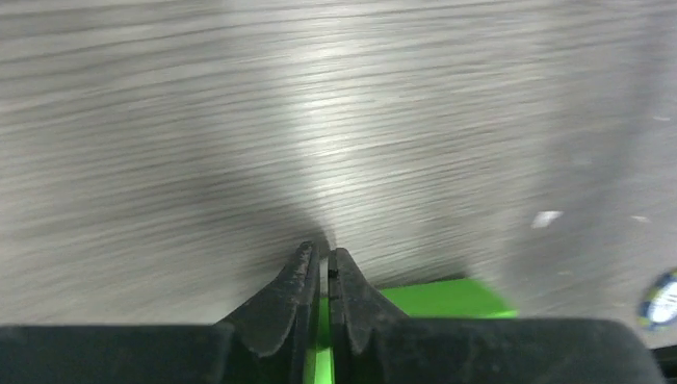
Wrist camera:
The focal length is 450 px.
Looking through the camera, the spot at (378, 177) is about 0.152 m away.
The distance of the spot at (365, 184) from the spot at (378, 177) is about 0.005 m.
Looking through the camera, the spot at (408, 118) is about 0.149 m away.
The spot at (552, 212) and the spot at (408, 118) sit about 0.089 m from each other.
Comparing the spot at (499, 269) and the spot at (365, 184), the more distant object is the spot at (499, 269).
The camera's distance to the spot at (61, 314) comes out to 0.126 m.
The z-distance from the camera to the spot at (552, 212) is 0.194 m.
The depth at the spot at (541, 109) is 0.170 m.
